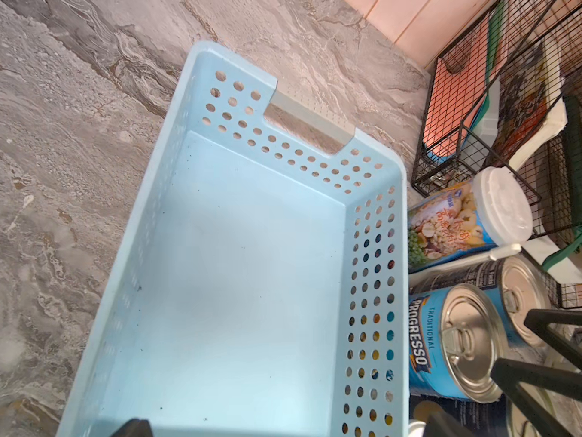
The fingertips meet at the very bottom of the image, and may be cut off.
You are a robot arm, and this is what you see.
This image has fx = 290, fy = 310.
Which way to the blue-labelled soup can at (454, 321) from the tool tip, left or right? Pretty sure it's right.
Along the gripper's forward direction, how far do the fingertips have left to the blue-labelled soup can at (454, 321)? Roughly 11.5 cm ahead of the tips.
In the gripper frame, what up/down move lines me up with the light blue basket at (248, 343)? The up/down offset of the light blue basket at (248, 343) from the tool axis, in the gripper's own frame, is 8.4 cm down.
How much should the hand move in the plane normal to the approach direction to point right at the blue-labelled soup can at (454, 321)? Move the gripper 12.7 cm to the right and 5.1 cm down.
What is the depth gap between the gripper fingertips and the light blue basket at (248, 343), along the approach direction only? Estimated 13.0 cm.
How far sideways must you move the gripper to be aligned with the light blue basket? Something like 3.5 cm to the left.
